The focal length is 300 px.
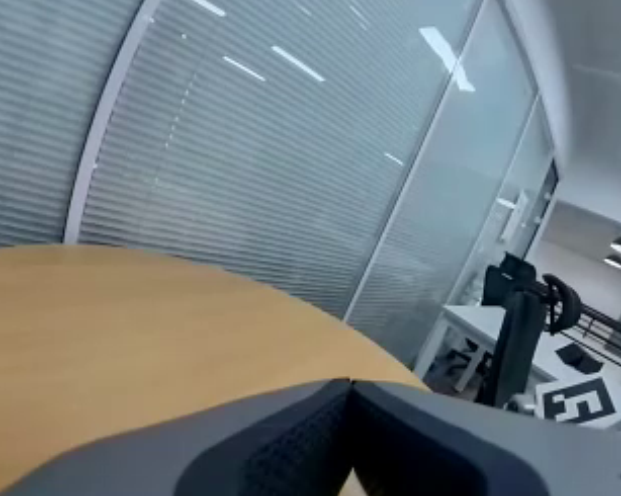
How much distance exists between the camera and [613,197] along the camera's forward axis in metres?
2.51

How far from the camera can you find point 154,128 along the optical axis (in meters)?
0.68

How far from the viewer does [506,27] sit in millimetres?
1201

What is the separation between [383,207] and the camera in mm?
1254

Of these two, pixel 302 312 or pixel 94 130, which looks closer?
pixel 94 130

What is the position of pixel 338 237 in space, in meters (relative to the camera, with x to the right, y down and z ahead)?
(0.110, -0.039, 1.188)

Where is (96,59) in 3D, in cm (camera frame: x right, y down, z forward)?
(-47.6, -39.5, 53.8)

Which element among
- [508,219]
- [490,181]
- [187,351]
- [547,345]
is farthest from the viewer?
[508,219]

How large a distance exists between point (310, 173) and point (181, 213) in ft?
1.38

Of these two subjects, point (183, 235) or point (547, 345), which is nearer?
point (183, 235)

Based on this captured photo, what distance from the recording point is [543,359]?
1093 mm

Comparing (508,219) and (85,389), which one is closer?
(85,389)

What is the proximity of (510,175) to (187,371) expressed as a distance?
7.601ft

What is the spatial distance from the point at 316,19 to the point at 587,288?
15.925ft

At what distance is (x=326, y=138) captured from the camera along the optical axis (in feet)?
3.14

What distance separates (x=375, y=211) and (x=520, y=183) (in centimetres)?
172.3

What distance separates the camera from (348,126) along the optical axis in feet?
3.23

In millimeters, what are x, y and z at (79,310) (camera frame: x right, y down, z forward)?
(-389, 106, 461)

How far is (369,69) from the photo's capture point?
91.9 cm

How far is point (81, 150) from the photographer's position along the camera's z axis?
23.97 inches

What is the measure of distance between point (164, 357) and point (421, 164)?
121.5 centimetres

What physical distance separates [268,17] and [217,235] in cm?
62.3

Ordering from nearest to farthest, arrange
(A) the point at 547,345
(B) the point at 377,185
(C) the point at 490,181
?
(B) the point at 377,185
(A) the point at 547,345
(C) the point at 490,181
